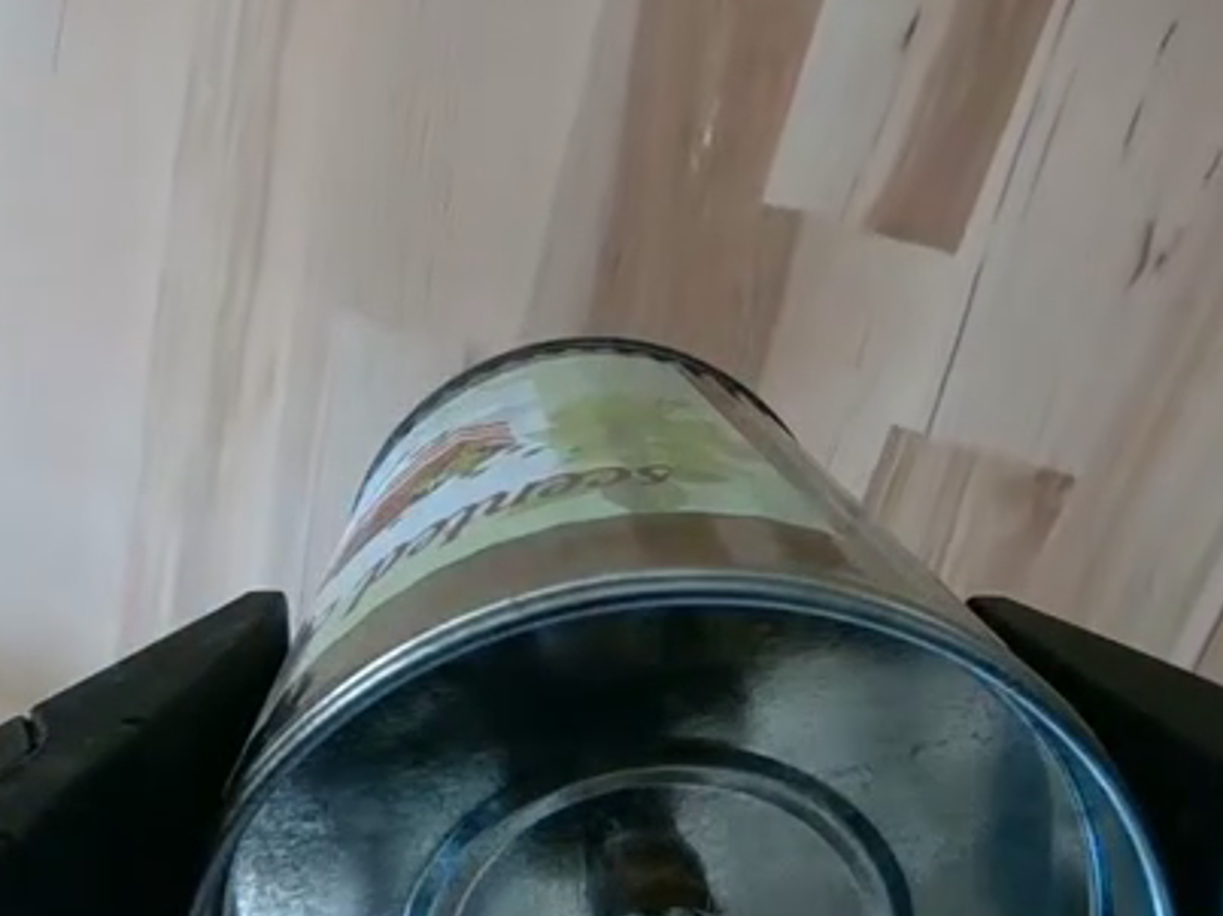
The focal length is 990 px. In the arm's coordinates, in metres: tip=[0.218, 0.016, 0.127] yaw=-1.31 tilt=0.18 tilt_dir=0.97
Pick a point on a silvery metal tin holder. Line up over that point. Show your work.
Silvery metal tin holder: pixel (666, 784)
Where the gripper would land: (632, 661)
Error right in the image ≈ 0.004 m
Error up in the image ≈ 0.003 m
Image right, in the arm's axes = (cos(yaw), sin(yaw)) = (cos(-1.31), sin(-1.31)) = (0.258, -0.966)
Image up, in the arm's axes = (-sin(yaw), cos(yaw)) = (0.966, 0.258)
Move = error right * image right + error up * image up = 0.004 * (0.258, -0.966) + 0.003 * (0.966, 0.258) = (0.004, -0.003) m
Goal = tip + move = (0.218, 0.016) + (0.004, -0.003) = (0.222, 0.013) m
Length of the move = sqrt(0.004^2 + (-0.003)^2) = 0.005 m
Lined up before moving (within 0.02 m)? 0.005 < 0.02, so yes
